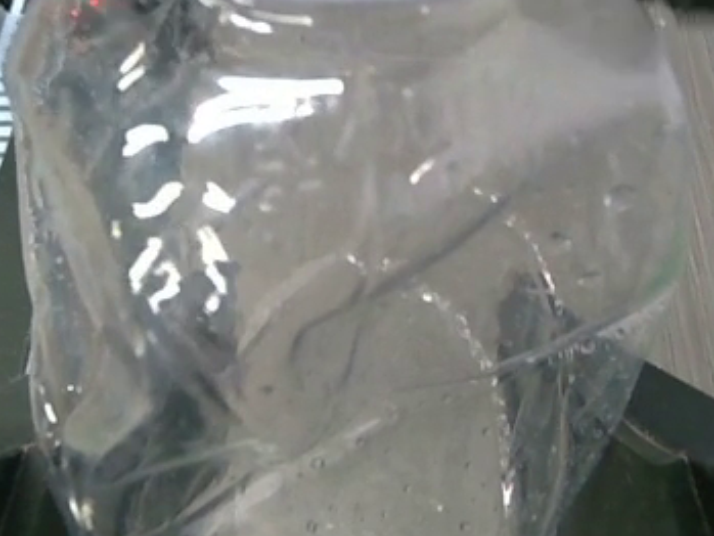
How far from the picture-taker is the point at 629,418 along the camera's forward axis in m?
0.081

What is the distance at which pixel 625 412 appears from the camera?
84 mm

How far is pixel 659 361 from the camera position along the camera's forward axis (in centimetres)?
39.0

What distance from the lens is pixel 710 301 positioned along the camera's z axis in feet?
1.312

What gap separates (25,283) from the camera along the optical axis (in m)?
0.425

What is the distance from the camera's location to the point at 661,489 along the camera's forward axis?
0.065 metres

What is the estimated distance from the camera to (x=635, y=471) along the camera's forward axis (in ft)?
0.234

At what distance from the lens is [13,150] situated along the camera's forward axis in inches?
18.22
